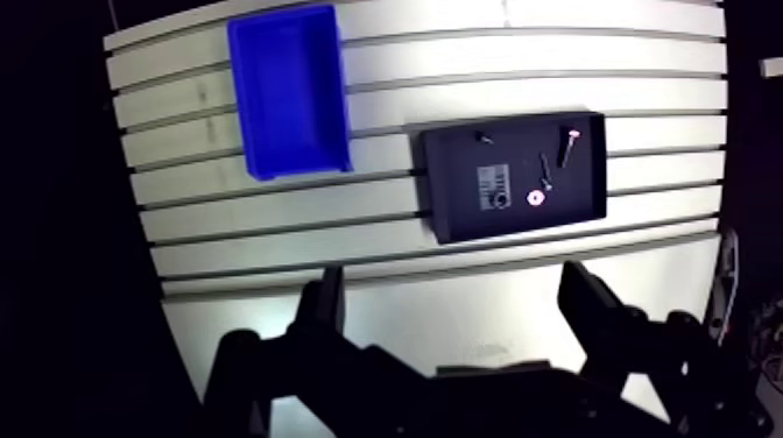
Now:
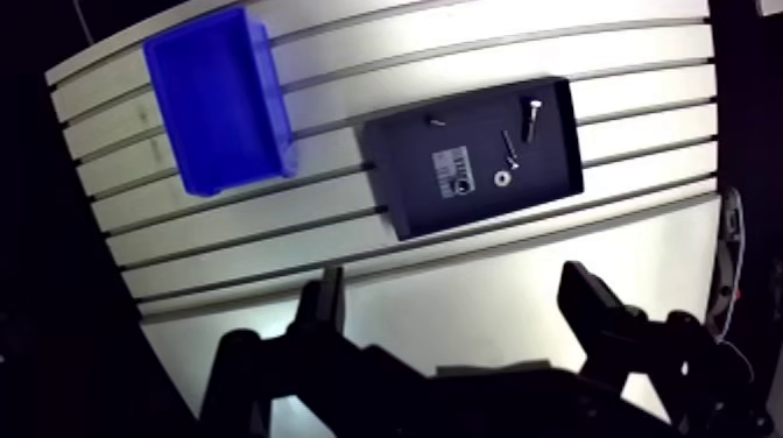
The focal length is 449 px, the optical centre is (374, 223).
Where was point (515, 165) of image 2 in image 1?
[549, 187]
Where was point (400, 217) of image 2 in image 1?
[442, 222]
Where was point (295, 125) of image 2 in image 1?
[354, 125]
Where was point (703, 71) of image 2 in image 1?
[716, 121]
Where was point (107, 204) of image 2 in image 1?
[149, 177]
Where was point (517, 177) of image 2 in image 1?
[549, 198]
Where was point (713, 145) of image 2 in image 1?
[718, 188]
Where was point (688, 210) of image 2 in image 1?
[691, 244]
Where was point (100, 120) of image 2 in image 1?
[156, 93]
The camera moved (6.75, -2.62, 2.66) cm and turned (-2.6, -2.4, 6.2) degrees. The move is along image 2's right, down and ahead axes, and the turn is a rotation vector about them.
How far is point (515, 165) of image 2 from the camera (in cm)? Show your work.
In image 1: (549, 187)
Lens distortion: too large to triangulate
Depth by eye ≈ 45.1 cm
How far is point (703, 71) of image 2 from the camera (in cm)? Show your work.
In image 1: (716, 121)
Lens distortion: too large to triangulate
Depth by eye ≈ 41.1 cm
